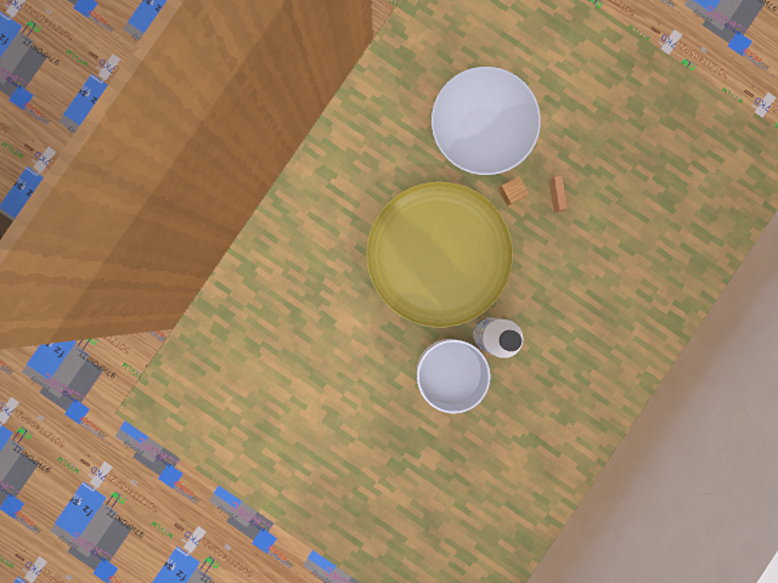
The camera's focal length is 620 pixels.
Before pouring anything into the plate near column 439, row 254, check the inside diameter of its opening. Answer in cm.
24
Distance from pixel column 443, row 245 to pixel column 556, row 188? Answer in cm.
21
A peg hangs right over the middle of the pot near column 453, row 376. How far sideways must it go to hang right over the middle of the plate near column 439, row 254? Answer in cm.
20
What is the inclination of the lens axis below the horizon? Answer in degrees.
89
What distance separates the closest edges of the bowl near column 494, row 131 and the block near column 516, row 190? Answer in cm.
2
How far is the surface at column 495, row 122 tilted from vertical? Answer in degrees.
89
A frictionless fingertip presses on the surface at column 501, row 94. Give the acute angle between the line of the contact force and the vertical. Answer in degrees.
45
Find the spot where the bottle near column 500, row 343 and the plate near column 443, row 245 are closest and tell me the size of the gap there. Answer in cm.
1
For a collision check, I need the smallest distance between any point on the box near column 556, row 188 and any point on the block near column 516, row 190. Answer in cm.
4
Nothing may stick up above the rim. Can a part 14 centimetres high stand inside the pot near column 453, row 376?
Nope
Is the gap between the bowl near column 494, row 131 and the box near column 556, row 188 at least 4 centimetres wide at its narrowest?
Yep
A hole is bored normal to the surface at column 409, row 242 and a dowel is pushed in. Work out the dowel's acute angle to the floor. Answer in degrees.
90
